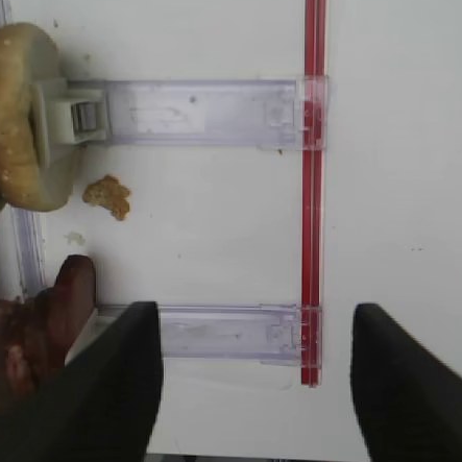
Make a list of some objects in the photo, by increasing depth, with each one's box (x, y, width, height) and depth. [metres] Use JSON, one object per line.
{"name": "white plastic clip", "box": [32, 78, 75, 89], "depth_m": 0.231}
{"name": "clear plastic strip", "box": [70, 77, 257, 73], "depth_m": 0.268}
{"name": "brown crumb", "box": [82, 175, 49, 46], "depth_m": 0.286}
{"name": "clear plastic strip", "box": [13, 209, 33, 88], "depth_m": 0.295}
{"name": "clear plastic strip", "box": [99, 305, 203, 60], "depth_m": 0.304}

